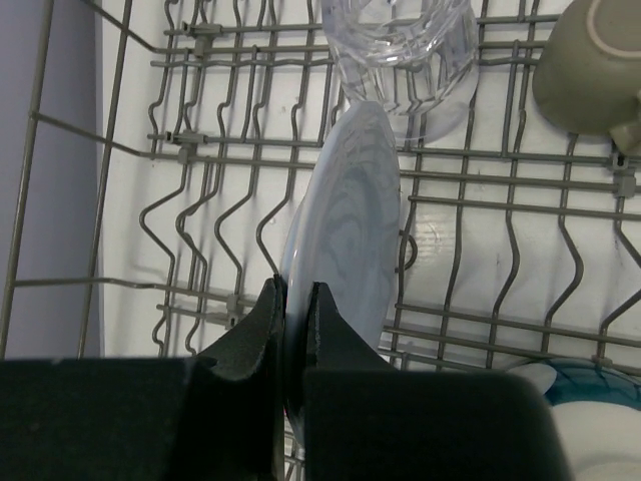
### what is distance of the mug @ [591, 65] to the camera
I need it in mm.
178 mm

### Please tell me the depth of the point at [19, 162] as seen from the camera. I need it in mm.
301 mm

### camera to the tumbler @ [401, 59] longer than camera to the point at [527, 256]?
no

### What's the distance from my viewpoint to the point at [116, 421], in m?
0.031 m

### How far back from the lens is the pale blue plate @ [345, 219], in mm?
172 mm

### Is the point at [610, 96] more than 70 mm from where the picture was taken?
yes

